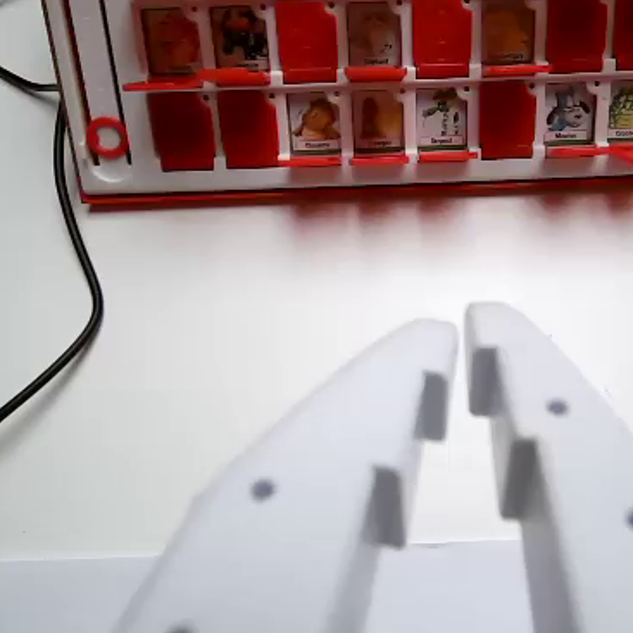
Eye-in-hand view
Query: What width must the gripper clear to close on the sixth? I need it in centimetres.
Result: 2.6
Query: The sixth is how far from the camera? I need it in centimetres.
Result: 29.1
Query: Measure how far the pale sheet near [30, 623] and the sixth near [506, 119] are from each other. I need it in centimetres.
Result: 28.2
